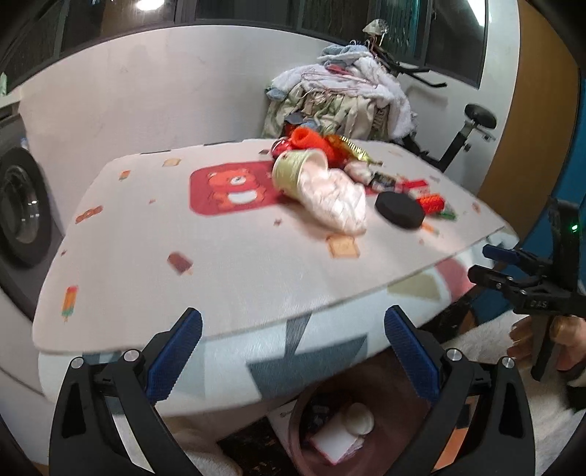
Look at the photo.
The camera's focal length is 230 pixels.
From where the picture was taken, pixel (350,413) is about 15.5 inches away.
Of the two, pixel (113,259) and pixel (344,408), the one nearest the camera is pixel (113,259).
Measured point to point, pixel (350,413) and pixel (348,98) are 45.7 inches apart.
